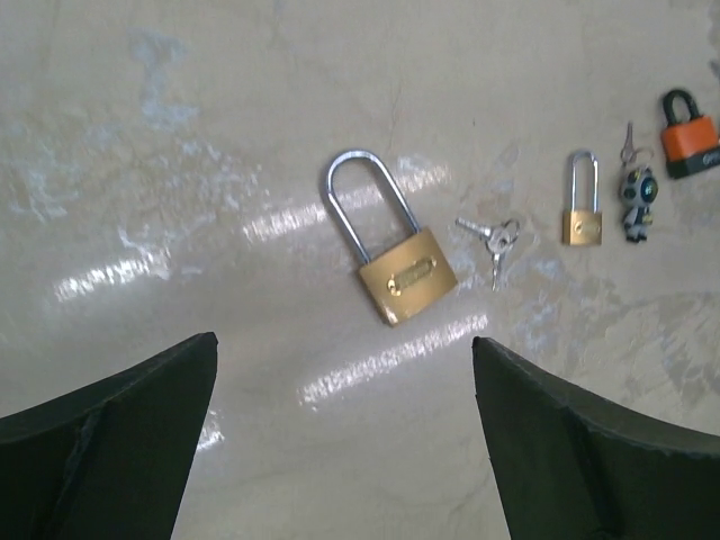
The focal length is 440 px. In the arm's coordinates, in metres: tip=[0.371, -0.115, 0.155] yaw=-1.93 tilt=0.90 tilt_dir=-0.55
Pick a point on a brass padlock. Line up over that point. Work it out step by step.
Brass padlock: pixel (411, 276)
Where the gripper would land: (299, 319)
Error right in the image: about 0.071 m
Error up in the image: about 0.028 m
Image right, in the arm's axes = (cos(yaw), sin(yaw)) = (cos(-1.93), sin(-1.93)) = (-0.352, -0.936)
Image up, in the arm's axes = (-sin(yaw), cos(yaw)) = (0.936, -0.352)
Move = error right * image right + error up * image up = 0.071 * (-0.352, -0.936) + 0.028 * (0.936, -0.352) = (0.001, -0.076) m
Target = tip + move = (0.371, -0.115) + (0.001, -0.076) = (0.372, -0.191) m
Distance to move = sqrt(0.001^2 + (-0.076)^2) = 0.076 m
Lined up before the move (within 0.02 m)? 0.076 >= 0.02, so no
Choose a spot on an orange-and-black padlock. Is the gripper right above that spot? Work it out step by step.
Orange-and-black padlock: pixel (691, 143)
Where the gripper would land: (299, 319)
Error right in the image: about 0.308 m
Error up in the image: about 0.138 m
Image right, in the arm's axes = (cos(yaw), sin(yaw)) = (cos(-1.93), sin(-1.93)) = (-0.352, -0.936)
Image up, in the arm's axes = (-sin(yaw), cos(yaw)) = (0.936, -0.352)
Move = error right * image right + error up * image up = 0.308 * (-0.352, -0.936) + 0.138 * (0.936, -0.352) = (0.021, -0.337) m
Target = tip + move = (0.371, -0.115) + (0.021, -0.337) = (0.392, -0.452) m
Distance to move = sqrt(0.021^2 + (-0.337)^2) = 0.338 m
Lined up (within 0.02 m)? 0.338 >= 0.02, so no
